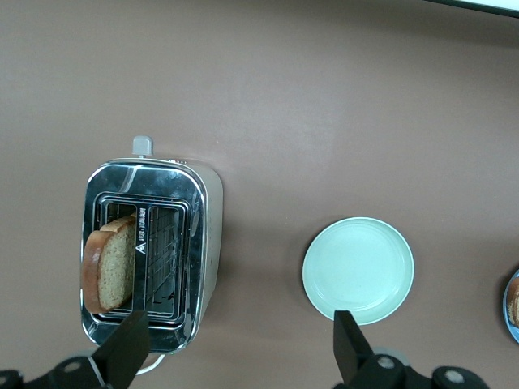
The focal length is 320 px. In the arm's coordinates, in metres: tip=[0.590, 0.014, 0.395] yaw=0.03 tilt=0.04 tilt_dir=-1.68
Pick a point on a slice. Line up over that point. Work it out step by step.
Slice: pixel (109, 254)
Spot straight below the gripper: (257, 204)
Gap right in the image ≈ -0.166 m
Gap up in the image ≈ -0.023 m
Image right, in the arm's axes = (cos(yaw), sin(yaw)) = (cos(0.03), sin(0.03)) = (1.000, 0.030)
Image up, in the arm's axes = (-sin(yaw), cos(yaw)) = (-0.030, 1.000)
Move = gap right · image right + gap up · image up = -0.166 · (1.000, 0.030) + (-0.023) · (-0.030, 1.000) = (-0.165, -0.028) m
Target = tip + move = (0.590, 0.014) + (-0.165, -0.028) = (0.425, -0.014) m
Distance to move = √((-0.165)² + (-0.028)²) = 0.167 m
Lined up already (within 0.02 m)? 0.167 ≥ 0.02, so no
